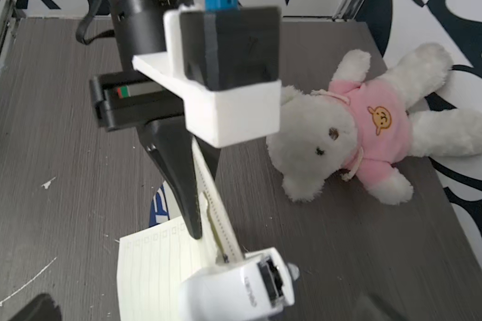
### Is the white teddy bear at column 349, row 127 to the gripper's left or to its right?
Right

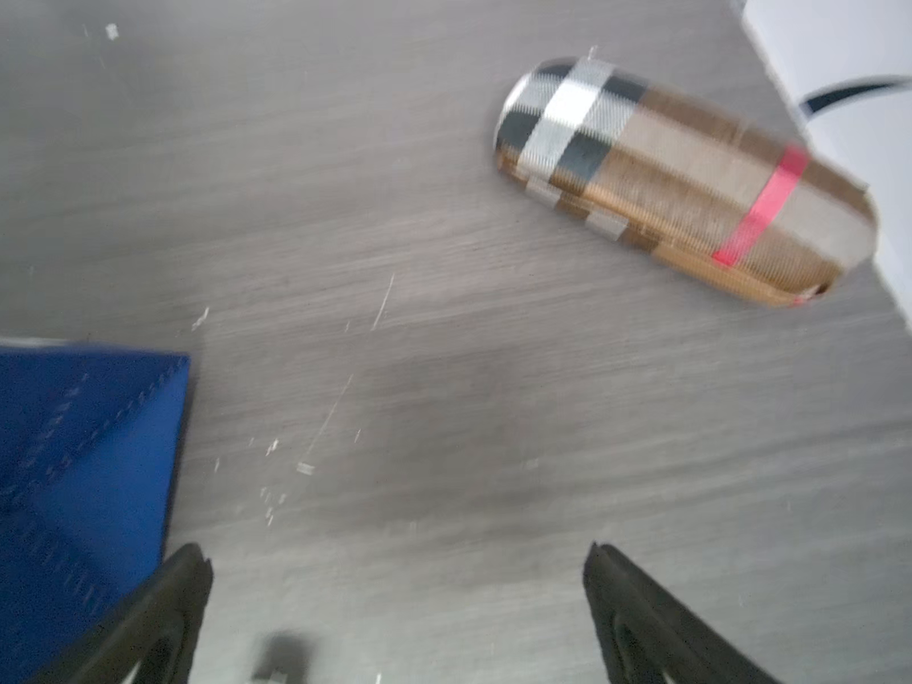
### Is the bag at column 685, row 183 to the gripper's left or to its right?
Right

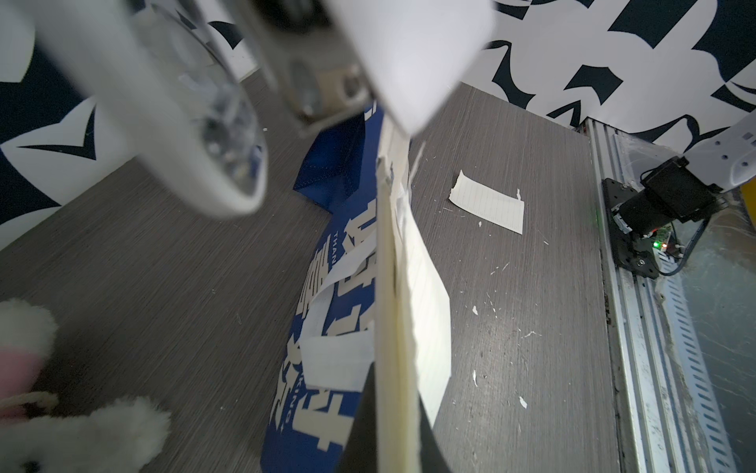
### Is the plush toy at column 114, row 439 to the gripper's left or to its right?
Left

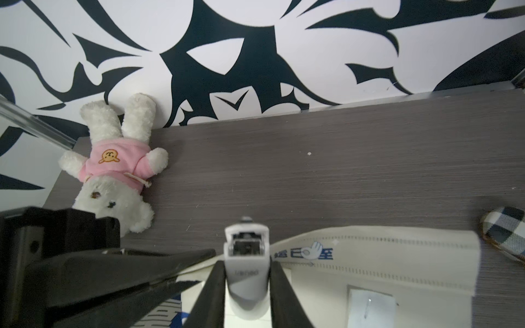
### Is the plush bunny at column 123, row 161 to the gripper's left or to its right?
Left

